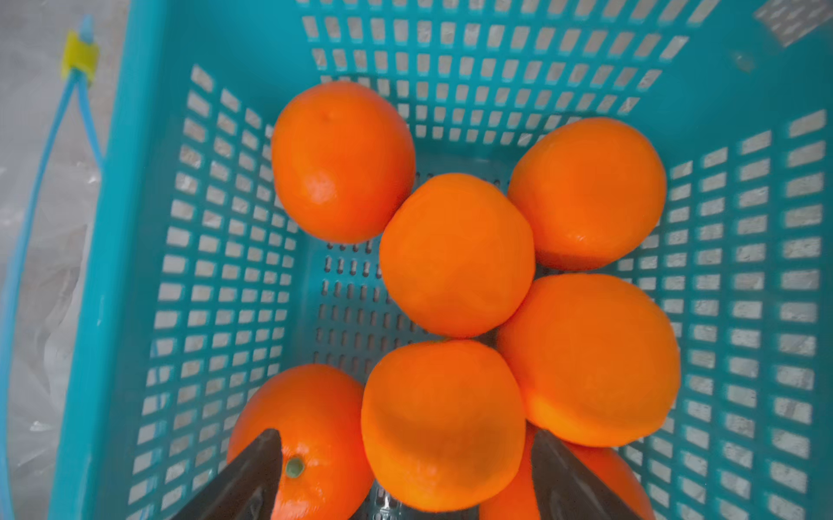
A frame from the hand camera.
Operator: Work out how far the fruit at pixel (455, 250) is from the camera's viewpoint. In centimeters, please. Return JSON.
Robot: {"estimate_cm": 13.4}
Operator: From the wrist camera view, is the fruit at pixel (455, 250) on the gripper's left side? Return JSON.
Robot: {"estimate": false}
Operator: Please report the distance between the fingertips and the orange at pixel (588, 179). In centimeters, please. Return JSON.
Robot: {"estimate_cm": 13.0}
